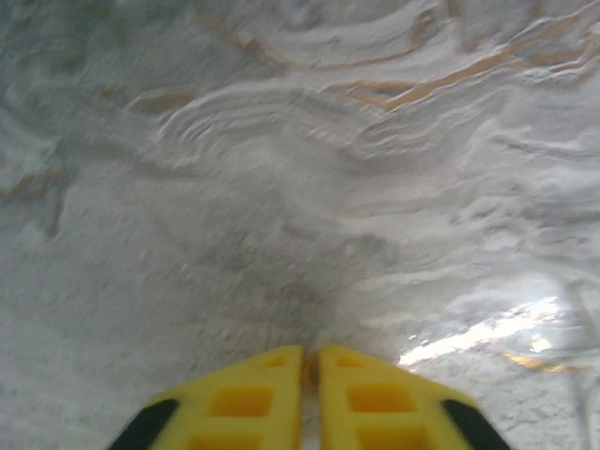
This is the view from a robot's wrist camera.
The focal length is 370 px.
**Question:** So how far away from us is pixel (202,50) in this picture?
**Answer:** 8.6 centimetres.

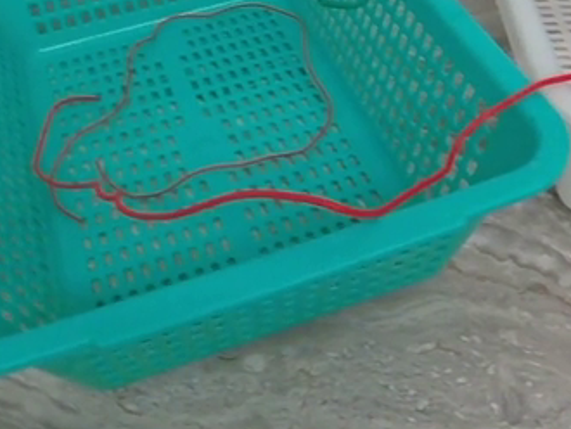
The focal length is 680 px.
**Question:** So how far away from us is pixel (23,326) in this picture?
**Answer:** 29.9 centimetres.

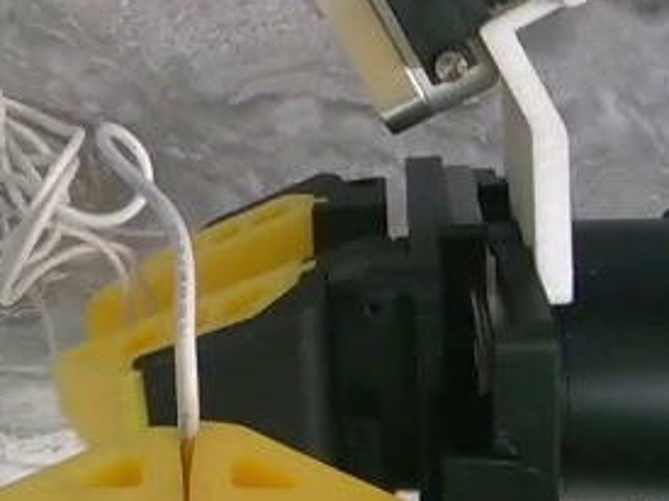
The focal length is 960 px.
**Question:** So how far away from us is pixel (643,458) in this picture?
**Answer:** 18.8 centimetres.

